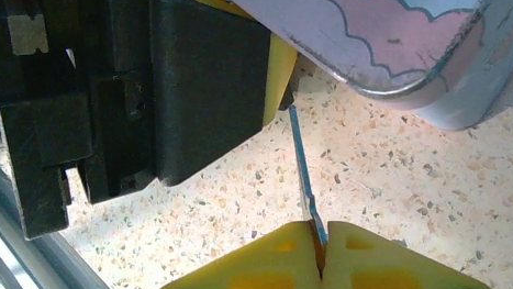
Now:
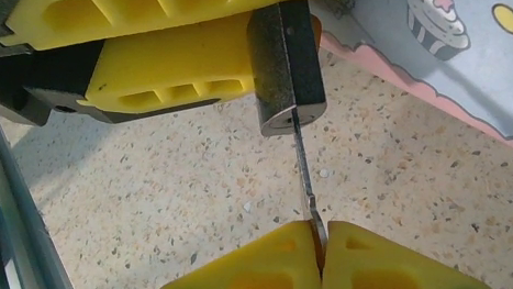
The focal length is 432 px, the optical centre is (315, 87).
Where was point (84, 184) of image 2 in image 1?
hidden
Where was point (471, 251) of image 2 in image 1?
[402, 138]
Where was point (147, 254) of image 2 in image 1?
hidden
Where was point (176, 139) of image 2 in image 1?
hidden
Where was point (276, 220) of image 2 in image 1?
hidden
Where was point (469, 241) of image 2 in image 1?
[400, 130]
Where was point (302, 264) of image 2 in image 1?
on the gripper
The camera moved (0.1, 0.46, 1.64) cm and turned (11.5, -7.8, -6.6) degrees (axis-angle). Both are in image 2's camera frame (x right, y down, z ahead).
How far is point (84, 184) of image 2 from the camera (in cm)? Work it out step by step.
Match in image 1: hidden, so can't triangulate
Depth ≈ 27.9 cm
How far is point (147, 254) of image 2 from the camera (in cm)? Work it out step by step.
Match in image 1: hidden, so can't triangulate
Depth ≈ 21.5 cm
